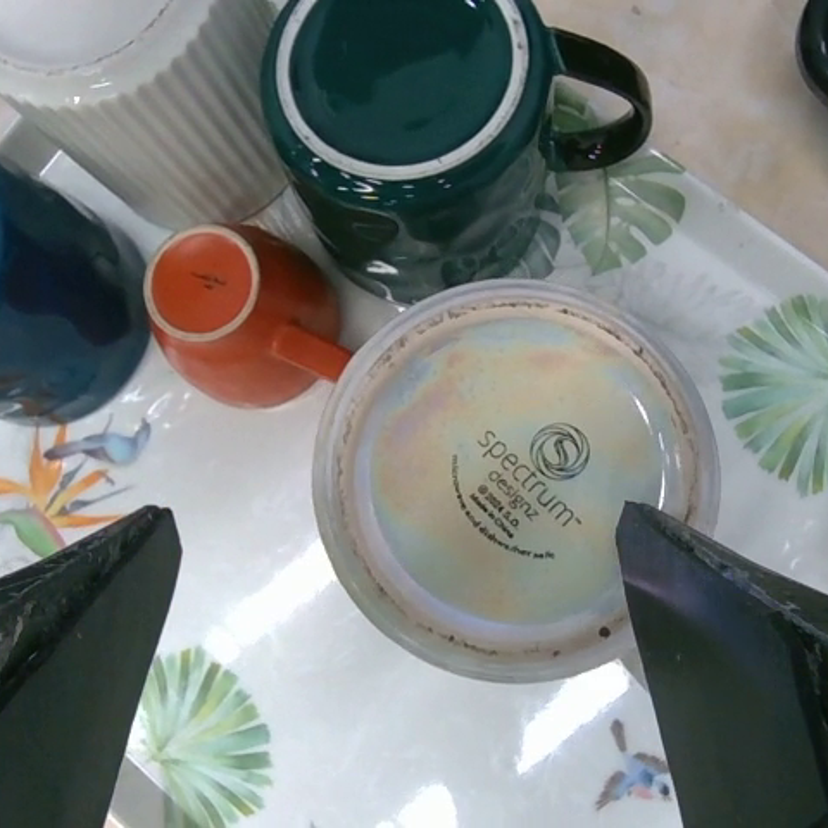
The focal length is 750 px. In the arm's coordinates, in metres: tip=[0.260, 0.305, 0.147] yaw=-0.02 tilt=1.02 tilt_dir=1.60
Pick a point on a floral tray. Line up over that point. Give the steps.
Floral tray: at (306, 728)
Where the gripper would land: (399, 522)
Offset right in the image ≈ -0.047 m
Offset up in the image ≈ -0.073 m
Image right, in the arm's axes = (cos(yaw), sin(yaw)) = (cos(-0.02), sin(-0.02)) = (1.000, -0.020)
Image up, in the arm's axes = (-sin(yaw), cos(yaw)) = (0.020, 1.000)
Move = offset right × image right + offset up × image up = -0.047 × (1.000, -0.020) + (-0.073) × (0.020, 1.000) = (-0.048, -0.072) m
Target = tip + move = (0.260, 0.305) + (-0.048, -0.072) = (0.212, 0.233) m
Length of the move = √((-0.048)² + (-0.072)²) = 0.087 m
Lined up to begin with (within 0.02 m)? 0.087 ≥ 0.02, so no
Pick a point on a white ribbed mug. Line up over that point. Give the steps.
White ribbed mug: at (128, 73)
Where the gripper would land: (399, 522)
Offset right in the image ≈ -0.076 m
Offset up in the image ≈ 0.120 m
Image right, in the arm's axes = (cos(yaw), sin(yaw)) = (cos(-0.02), sin(-0.02)) = (1.000, -0.020)
Image up, in the arm's axes = (-sin(yaw), cos(yaw)) = (0.020, 1.000)
Move = offset right × image right + offset up × image up = -0.076 × (1.000, -0.020) + 0.120 × (0.020, 1.000) = (-0.074, 0.122) m
Target = tip + move = (0.260, 0.305) + (-0.074, 0.122) = (0.186, 0.427) m
Length of the move = √((-0.074)² + 0.122²) = 0.143 m
Lined up to begin with (within 0.02 m)? 0.143 ≥ 0.02, so no
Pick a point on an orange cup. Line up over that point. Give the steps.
Orange cup: at (240, 297)
Where the gripper would land: (399, 522)
Offset right in the image ≈ -0.055 m
Offset up in the image ≈ 0.070 m
Image right, in the arm's axes = (cos(yaw), sin(yaw)) = (cos(-0.02), sin(-0.02)) = (1.000, -0.020)
Image up, in the arm's axes = (-sin(yaw), cos(yaw)) = (0.020, 1.000)
Move = offset right × image right + offset up × image up = -0.055 × (1.000, -0.020) + 0.070 × (0.020, 1.000) = (-0.054, 0.071) m
Target = tip + move = (0.260, 0.305) + (-0.054, 0.071) = (0.206, 0.376) m
Length of the move = √((-0.054)² + 0.071²) = 0.089 m
Lined up to begin with (within 0.02 m)? 0.089 ≥ 0.02, so no
